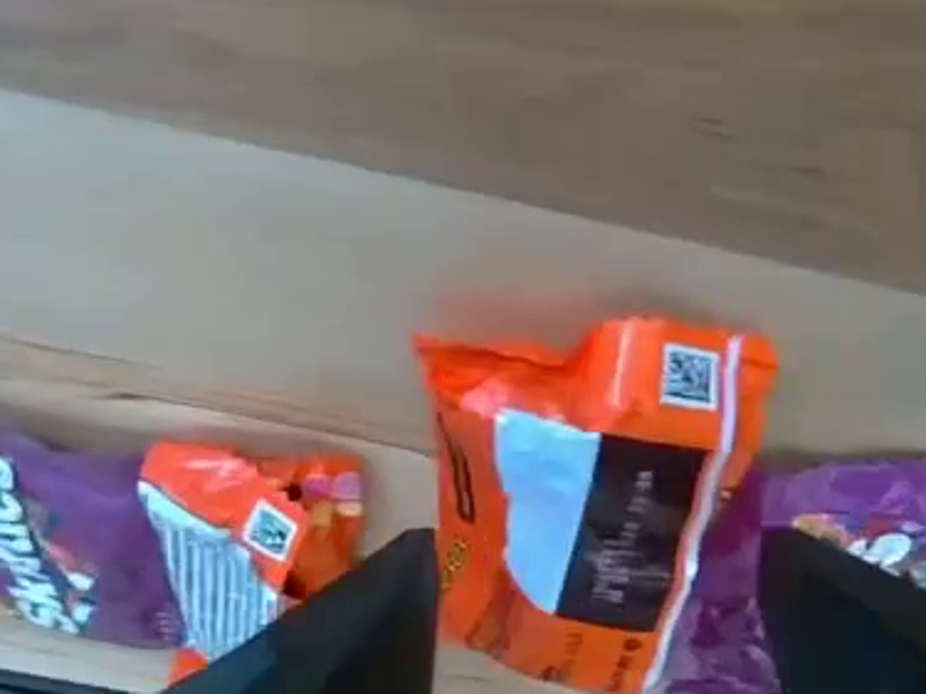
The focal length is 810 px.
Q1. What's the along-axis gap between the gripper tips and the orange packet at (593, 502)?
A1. The orange packet at (593, 502): 6 millimeters.

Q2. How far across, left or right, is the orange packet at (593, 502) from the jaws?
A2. Roughly 3 millimeters left.

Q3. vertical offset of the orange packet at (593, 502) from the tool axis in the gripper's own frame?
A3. Shift 6 millimeters up to line up.

